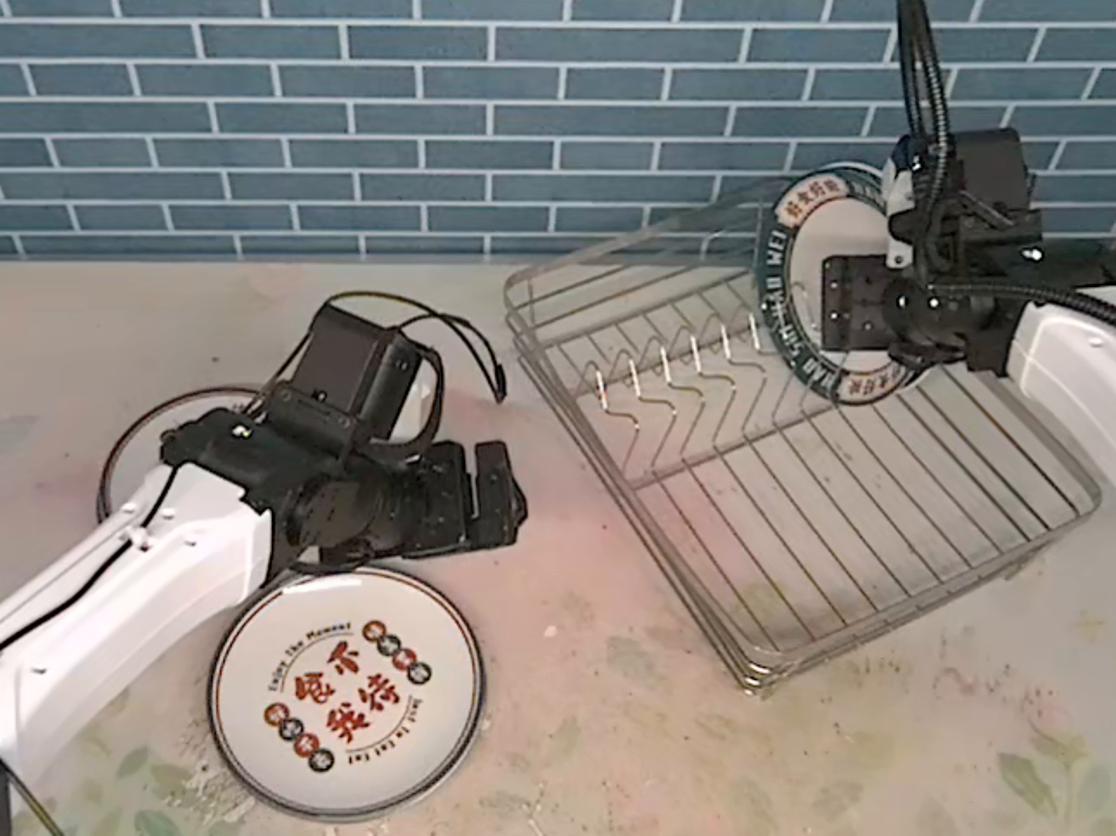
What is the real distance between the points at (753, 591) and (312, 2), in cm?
59.6
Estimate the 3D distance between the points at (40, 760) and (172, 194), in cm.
80.4
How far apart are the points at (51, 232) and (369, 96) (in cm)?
36.2
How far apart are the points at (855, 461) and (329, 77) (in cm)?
55.7
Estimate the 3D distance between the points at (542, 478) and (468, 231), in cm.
29.4
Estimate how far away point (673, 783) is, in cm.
91.2
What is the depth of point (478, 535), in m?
0.774
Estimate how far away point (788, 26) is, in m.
1.064
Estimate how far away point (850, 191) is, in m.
1.043
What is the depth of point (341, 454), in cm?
66.7
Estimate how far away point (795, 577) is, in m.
1.003
